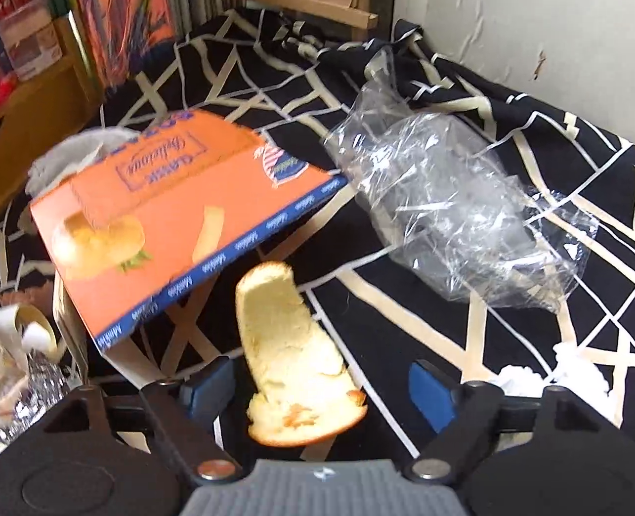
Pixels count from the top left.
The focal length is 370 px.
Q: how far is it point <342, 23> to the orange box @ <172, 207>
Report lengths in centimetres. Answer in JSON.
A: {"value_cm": 27.8}
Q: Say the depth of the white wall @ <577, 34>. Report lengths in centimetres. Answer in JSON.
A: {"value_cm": 20.0}
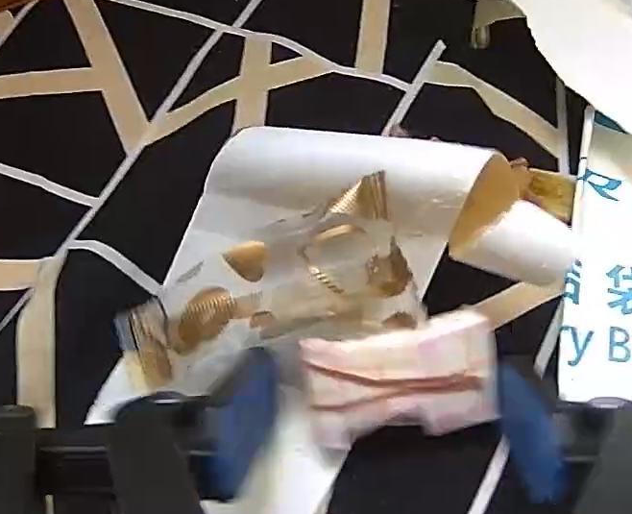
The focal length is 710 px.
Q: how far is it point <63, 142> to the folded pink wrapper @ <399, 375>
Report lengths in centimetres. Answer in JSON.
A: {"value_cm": 12.9}
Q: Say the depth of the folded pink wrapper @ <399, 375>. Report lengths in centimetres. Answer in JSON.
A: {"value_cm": 14.5}
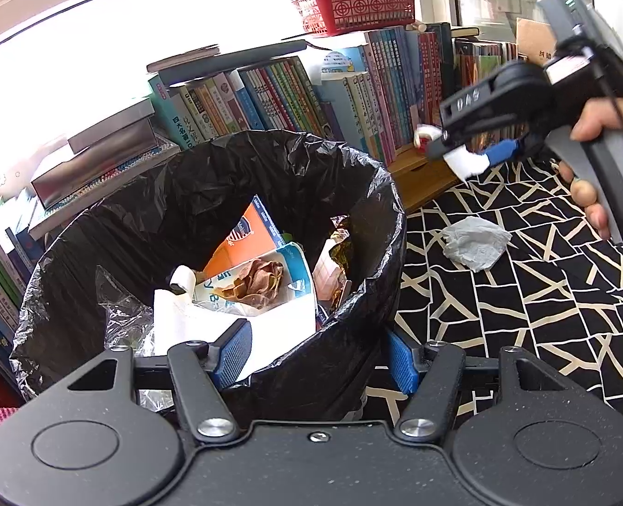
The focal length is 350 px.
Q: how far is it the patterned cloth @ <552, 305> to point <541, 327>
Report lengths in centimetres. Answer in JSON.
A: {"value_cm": 4.3}
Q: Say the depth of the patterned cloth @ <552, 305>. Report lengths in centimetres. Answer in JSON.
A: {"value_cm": 36.1}
